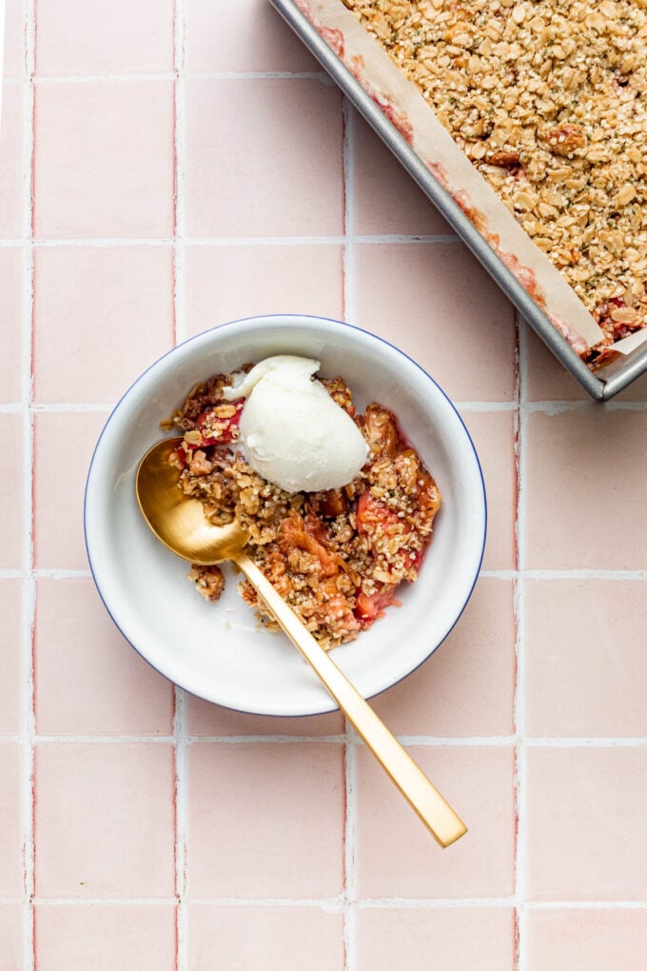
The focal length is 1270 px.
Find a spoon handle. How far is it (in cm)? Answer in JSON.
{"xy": [362, 717], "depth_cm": 48.2}
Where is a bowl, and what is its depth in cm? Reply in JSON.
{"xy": [230, 624], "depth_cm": 53.3}
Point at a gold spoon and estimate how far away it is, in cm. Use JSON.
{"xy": [228, 545], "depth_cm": 51.6}
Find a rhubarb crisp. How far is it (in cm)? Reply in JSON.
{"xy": [311, 526], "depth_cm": 51.5}
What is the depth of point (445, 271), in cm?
53.5
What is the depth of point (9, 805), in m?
0.55
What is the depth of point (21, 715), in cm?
55.1
